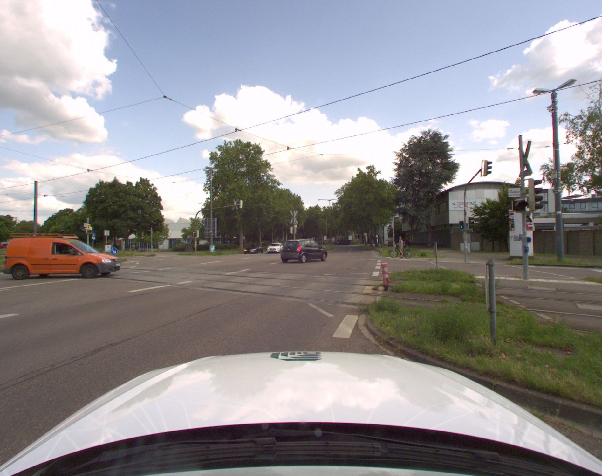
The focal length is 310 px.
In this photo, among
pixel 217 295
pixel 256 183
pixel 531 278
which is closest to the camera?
pixel 217 295

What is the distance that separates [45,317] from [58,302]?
5.71ft

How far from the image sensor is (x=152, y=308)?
22.2ft

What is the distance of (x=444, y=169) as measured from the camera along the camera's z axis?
161 ft

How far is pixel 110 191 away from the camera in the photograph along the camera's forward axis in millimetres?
47298

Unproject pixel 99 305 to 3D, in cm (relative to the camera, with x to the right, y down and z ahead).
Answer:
(-485, 158, 724)

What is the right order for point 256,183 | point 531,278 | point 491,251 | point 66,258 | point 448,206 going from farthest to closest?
point 256,183 > point 448,206 > point 491,251 > point 66,258 > point 531,278

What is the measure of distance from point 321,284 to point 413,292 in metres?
3.13

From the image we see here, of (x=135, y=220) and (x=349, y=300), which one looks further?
(x=135, y=220)

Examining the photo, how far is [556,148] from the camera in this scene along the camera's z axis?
19138 mm

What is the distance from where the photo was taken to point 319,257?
875 inches

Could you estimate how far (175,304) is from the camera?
7.12 meters

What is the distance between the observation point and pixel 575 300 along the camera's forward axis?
770cm

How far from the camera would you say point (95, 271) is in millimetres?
13266

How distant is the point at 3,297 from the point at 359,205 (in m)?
43.0

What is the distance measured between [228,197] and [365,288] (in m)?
38.0

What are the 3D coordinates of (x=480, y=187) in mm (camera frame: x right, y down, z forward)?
(25667, -7230, 45169)

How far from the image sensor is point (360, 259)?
24.0 meters

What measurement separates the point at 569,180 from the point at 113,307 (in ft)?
103

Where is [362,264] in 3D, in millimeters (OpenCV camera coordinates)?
(3701, 1598, 18978)

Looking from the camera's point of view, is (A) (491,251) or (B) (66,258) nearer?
(B) (66,258)

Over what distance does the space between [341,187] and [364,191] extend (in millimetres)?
27082

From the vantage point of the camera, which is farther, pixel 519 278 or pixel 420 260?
pixel 420 260
